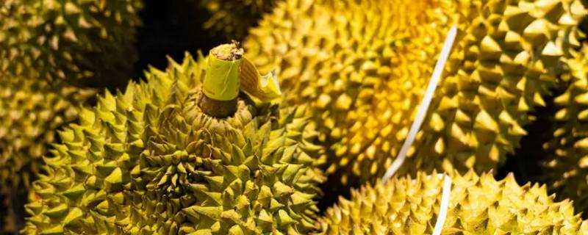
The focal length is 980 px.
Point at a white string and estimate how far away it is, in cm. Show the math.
Location: (423, 105)
Endpoints: (385, 181), (456, 27)
Size in the image = sqrt((456 - 385)^2 + (181 - 27)^2) = 170 px
True size ≈ 13.3 cm
Distance = focal length * true size / size in the image = 980 * 13.3 / 170 = 76.7 cm
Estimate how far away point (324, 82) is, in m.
0.794
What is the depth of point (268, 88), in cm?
69.7
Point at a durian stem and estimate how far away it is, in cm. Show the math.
Location: (221, 81)
Endpoints: (214, 117), (229, 43)
Size in the image = sqrt((229 - 214)^2 + (117 - 43)^2) = 76 px
True size ≈ 5.2 cm
Distance = focal length * true size / size in the image = 980 * 5.2 / 76 = 67.1 cm
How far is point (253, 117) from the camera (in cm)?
72.0
